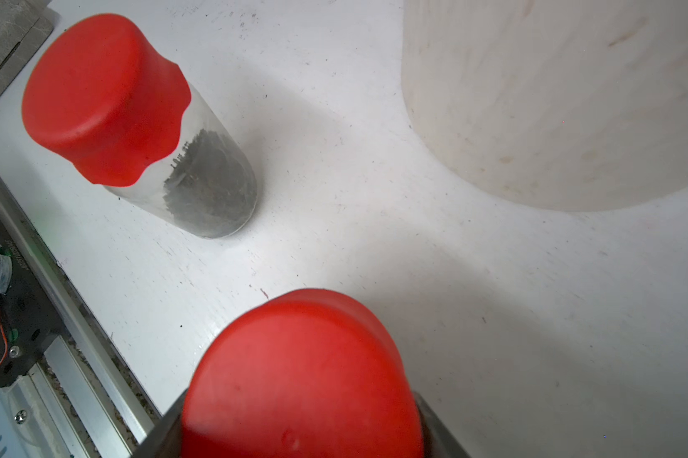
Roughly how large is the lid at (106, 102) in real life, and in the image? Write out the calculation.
Actual size ≈ 5.8 cm
Edge pixels: (58, 153), (156, 52)
Apparent size = √((156 - 58)² + (153 - 52)²) = 141 px
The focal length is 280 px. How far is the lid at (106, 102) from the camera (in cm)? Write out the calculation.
Depth = focal length · actual size / apparent size = 280 · 5.8 / 141 = 11.5 cm
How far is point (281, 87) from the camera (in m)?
0.259
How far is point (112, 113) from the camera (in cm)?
11.2
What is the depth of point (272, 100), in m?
0.257
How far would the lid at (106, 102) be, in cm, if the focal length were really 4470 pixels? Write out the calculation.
Depth = focal length · actual size / apparent size = 4470 · 5.8 / 141 = 183.9 cm
